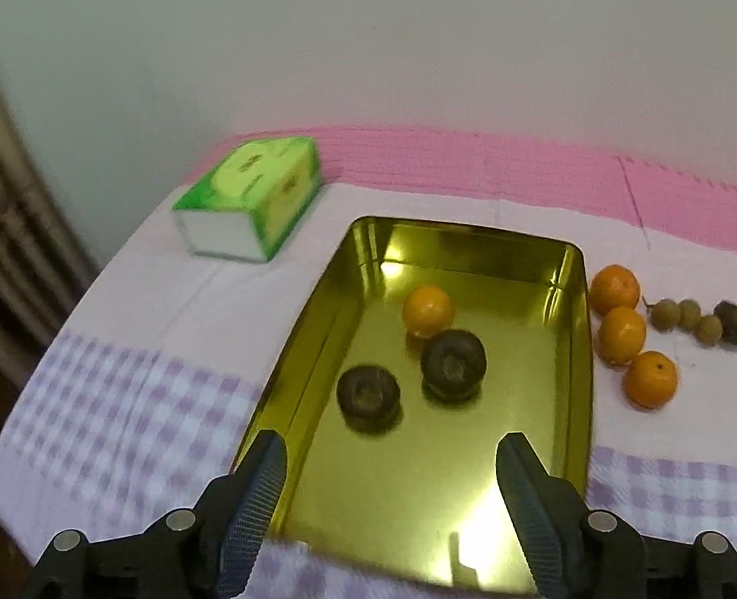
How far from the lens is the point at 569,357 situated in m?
0.261

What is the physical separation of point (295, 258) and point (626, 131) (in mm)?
423

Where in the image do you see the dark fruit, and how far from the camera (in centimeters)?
(369, 390), 24.6 centimeters

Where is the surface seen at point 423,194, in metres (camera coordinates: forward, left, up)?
(0.415, -0.055, 0.109)

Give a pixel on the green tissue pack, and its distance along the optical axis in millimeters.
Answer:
(252, 198), 337 millimeters

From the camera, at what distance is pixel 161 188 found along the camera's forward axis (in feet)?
2.387

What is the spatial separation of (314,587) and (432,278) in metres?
0.239

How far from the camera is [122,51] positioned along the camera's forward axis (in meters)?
0.502

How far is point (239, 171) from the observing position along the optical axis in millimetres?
366

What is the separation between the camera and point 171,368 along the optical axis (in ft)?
0.950

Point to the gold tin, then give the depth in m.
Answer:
(434, 521), 0.206 m

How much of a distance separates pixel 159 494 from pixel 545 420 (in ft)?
0.826

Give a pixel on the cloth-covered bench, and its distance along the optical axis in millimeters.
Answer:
(133,358), 312 millimeters

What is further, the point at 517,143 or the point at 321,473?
the point at 517,143

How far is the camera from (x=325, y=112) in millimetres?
531

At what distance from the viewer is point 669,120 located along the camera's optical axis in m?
0.377

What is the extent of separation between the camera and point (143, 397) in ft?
0.892

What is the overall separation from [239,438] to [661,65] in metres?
0.561

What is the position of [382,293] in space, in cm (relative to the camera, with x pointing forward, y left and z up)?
(32.6, -1.1, 0.5)

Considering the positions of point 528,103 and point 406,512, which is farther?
point 528,103

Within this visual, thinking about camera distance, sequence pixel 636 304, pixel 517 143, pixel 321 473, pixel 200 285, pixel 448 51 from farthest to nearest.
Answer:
pixel 517 143, pixel 448 51, pixel 200 285, pixel 636 304, pixel 321 473
